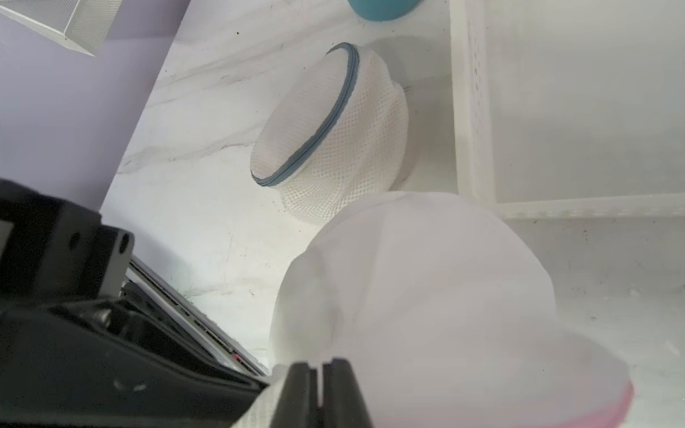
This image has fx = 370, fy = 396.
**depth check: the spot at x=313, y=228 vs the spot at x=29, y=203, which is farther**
spot at x=313, y=228

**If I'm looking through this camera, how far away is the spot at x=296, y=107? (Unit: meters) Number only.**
0.350

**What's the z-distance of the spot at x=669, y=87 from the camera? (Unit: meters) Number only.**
0.301

